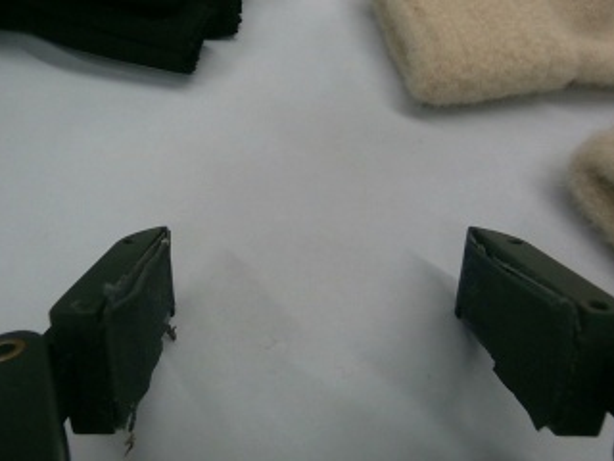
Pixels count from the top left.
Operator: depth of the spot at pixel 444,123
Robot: 14 centimetres
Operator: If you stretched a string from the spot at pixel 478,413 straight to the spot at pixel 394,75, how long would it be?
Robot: 11 centimetres
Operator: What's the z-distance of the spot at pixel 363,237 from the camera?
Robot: 12 centimetres
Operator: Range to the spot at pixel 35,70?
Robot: 14 centimetres
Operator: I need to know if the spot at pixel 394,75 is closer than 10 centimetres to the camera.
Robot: no
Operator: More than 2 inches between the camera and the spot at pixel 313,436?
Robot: yes
